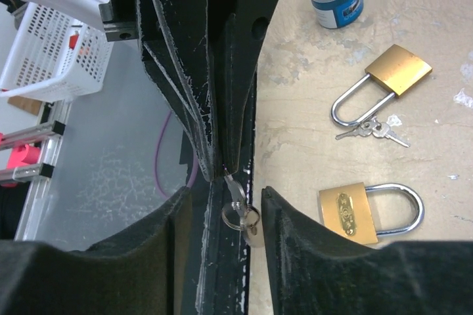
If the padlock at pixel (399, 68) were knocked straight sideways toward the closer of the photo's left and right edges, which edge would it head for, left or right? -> right
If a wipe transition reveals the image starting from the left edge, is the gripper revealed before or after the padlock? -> before
